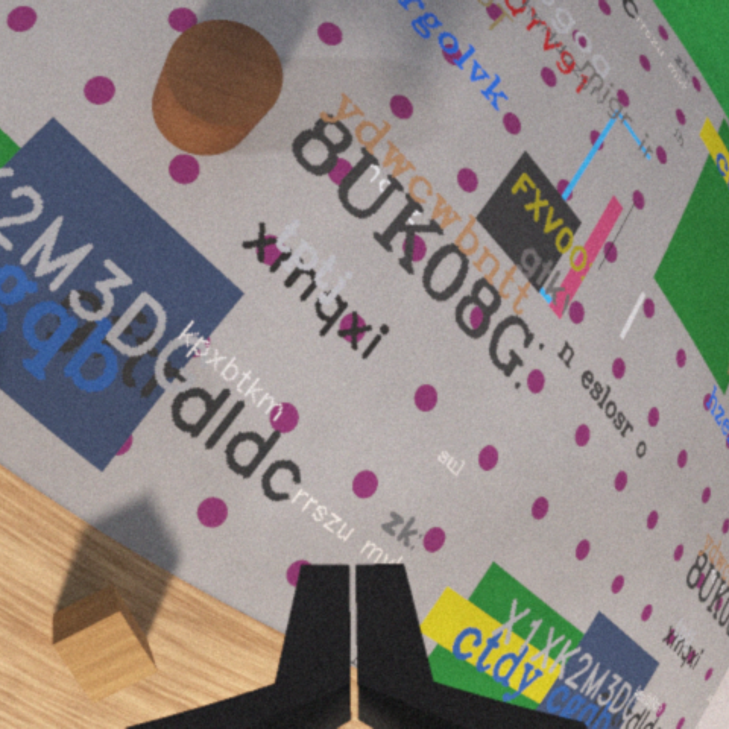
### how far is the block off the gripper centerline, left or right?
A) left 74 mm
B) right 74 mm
A

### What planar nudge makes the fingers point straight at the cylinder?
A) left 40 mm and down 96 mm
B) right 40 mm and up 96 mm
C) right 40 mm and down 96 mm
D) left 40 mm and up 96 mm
D

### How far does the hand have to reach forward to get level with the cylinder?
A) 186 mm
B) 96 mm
B

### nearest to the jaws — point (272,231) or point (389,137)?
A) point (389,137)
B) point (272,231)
B

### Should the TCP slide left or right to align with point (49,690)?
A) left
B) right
A

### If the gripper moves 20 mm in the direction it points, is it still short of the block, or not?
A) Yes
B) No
A

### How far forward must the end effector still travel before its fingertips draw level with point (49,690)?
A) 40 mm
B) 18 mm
A

